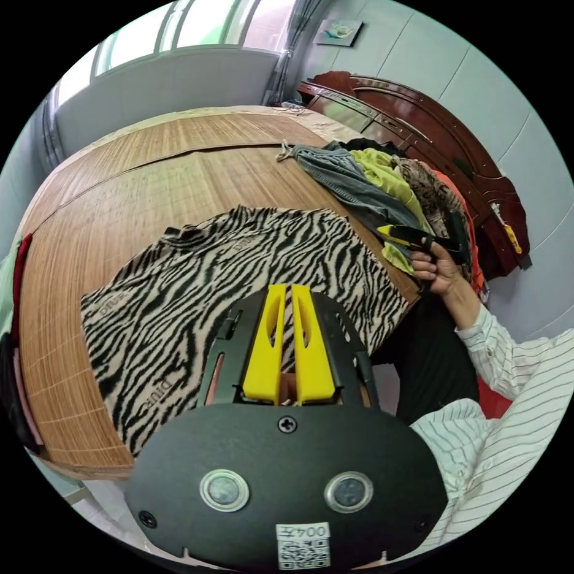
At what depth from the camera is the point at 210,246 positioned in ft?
1.083

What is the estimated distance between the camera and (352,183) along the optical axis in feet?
1.567

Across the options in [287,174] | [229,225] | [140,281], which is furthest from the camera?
[287,174]

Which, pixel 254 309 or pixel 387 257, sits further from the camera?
pixel 387 257

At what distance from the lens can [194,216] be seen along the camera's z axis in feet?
1.202

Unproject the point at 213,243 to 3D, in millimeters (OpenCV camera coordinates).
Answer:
(-153, -89, 334)

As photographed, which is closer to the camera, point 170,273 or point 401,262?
point 170,273

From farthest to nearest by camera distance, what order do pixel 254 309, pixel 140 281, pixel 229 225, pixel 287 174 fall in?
pixel 287 174 > pixel 229 225 > pixel 140 281 > pixel 254 309

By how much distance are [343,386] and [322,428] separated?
22 millimetres

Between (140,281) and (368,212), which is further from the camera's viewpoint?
(368,212)

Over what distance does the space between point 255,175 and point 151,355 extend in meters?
0.555

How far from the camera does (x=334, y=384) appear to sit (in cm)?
6.3

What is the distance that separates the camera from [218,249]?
332mm

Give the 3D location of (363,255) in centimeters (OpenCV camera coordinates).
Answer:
(18.8, -7.8, 40.0)

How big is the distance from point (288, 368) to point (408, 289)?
423 millimetres

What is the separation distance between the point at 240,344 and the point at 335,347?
45 millimetres

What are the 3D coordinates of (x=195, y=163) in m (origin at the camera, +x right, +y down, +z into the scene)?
(-0.313, -0.424, 0.459)

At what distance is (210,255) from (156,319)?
15.7 cm

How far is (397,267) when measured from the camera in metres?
0.461

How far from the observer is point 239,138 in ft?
1.971

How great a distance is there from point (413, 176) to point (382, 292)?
43.7 cm

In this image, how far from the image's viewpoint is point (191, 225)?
0.347 meters

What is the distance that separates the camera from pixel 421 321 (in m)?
0.402
